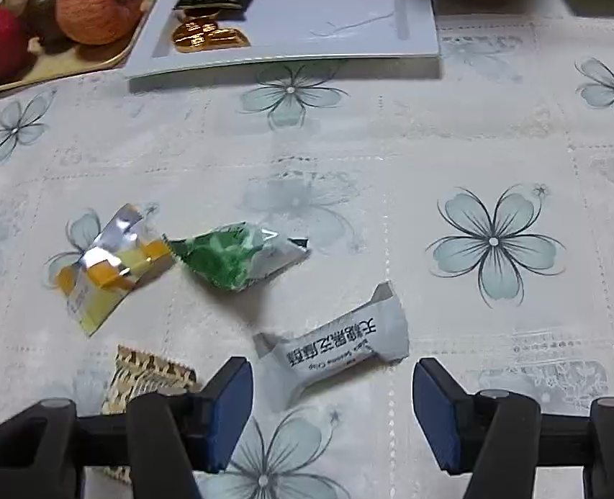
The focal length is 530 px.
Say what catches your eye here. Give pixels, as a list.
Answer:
- lace-patterned cloth (574, 140)

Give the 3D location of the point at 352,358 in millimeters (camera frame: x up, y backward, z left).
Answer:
(-53, -259, -22)

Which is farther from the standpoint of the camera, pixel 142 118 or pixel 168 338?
pixel 142 118

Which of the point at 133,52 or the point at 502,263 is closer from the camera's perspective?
the point at 502,263

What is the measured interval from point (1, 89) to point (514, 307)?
0.478m

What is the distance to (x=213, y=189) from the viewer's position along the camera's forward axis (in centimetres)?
34.9

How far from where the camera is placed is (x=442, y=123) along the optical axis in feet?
1.150

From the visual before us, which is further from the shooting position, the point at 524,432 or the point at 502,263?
the point at 502,263

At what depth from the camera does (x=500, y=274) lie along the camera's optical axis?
11.37 inches

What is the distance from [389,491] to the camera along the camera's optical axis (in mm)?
241

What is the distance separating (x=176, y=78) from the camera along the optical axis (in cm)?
41.3

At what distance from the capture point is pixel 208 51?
397mm

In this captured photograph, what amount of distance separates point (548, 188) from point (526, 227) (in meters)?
0.034

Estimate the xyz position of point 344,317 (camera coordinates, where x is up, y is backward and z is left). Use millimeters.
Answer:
(-34, -268, -19)

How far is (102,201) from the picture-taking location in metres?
0.361

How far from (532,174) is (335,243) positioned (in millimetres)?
134

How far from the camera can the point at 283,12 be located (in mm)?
435

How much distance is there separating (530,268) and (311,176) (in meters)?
0.147
